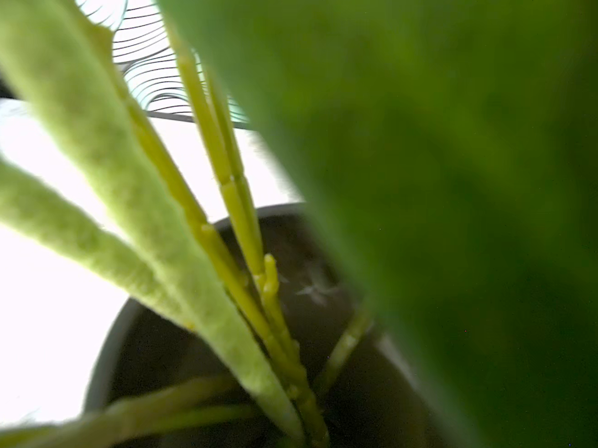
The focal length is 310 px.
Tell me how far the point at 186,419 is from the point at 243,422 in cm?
1.7

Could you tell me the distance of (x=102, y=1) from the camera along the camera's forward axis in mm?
394

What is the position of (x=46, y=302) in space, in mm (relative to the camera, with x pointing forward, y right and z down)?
(273, -227, 65)

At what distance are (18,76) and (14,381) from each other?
30.0 centimetres

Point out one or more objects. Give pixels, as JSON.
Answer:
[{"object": "stems", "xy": [152, 258]}]

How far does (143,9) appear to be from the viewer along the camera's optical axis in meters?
0.40

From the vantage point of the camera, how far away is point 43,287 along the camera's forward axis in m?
0.28

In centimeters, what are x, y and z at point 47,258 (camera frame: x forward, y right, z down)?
(29.9, -25.0, 3.1)

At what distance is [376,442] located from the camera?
0.07 meters

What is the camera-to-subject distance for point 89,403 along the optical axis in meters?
0.07

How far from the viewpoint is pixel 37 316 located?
10.44 inches

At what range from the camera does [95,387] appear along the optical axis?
0.231ft

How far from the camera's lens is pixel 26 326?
10.20 inches
